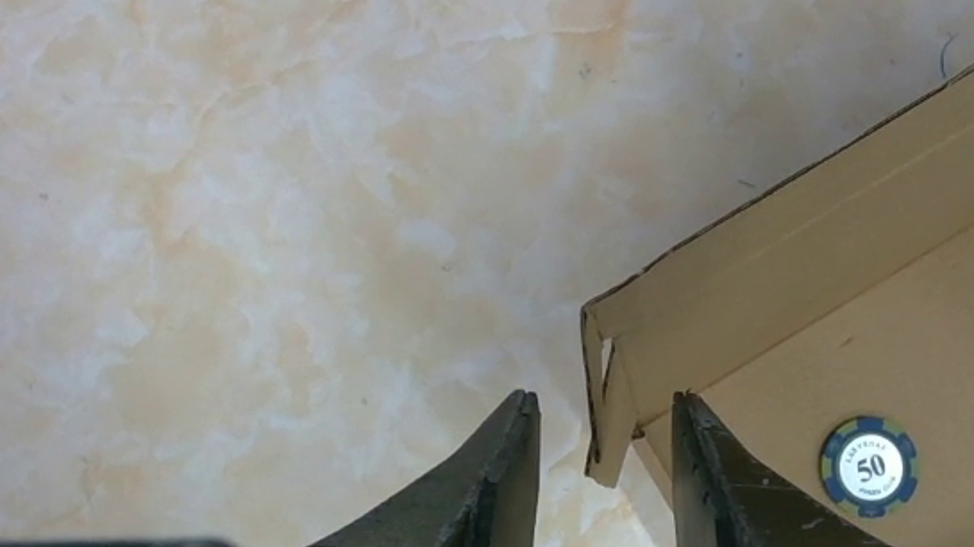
With the gripper opened to 66 millimeters, will the poker chip at 867,465 fit between the fingers? Answer yes or no. -> yes
How far are the poker chip at 867,465 and the plain brown corrugated-cardboard box at 924,288 from each other? -> 77 millimeters
